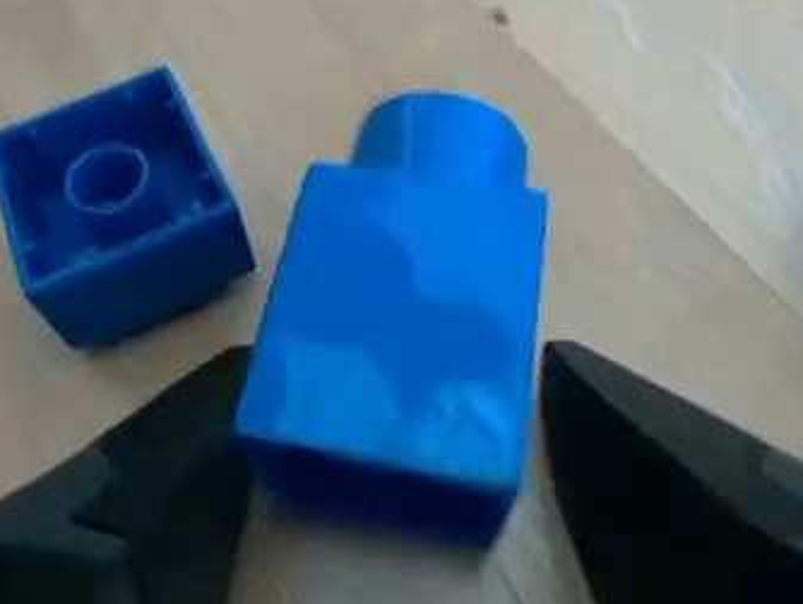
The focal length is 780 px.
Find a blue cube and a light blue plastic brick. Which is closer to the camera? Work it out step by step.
Blue cube: pixel (123, 227), depth ≈ 11.3 cm
Light blue plastic brick: pixel (385, 405), depth ≈ 8.3 cm
Compare the depths: 8.3 < 11.3
Closer to the camera: light blue plastic brick
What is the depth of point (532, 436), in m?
0.111
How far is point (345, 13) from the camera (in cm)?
16.2
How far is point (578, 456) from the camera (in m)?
0.093
